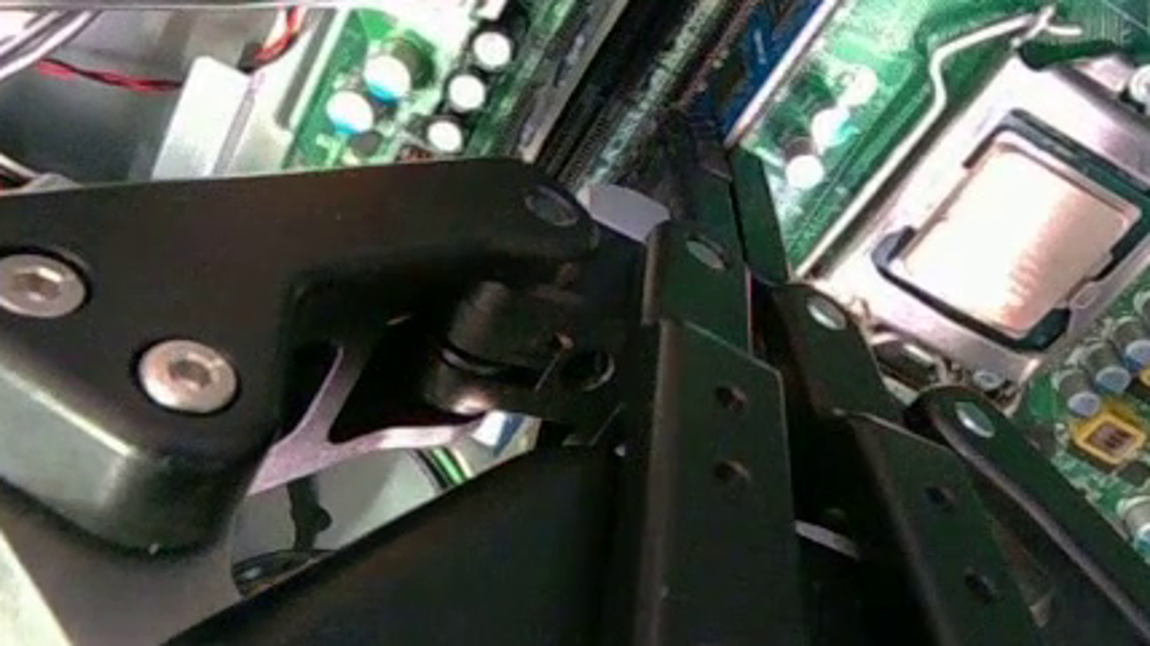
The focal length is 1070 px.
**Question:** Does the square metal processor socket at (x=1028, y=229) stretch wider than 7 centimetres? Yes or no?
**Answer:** no

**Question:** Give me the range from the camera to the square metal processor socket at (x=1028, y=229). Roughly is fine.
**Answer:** 7 inches

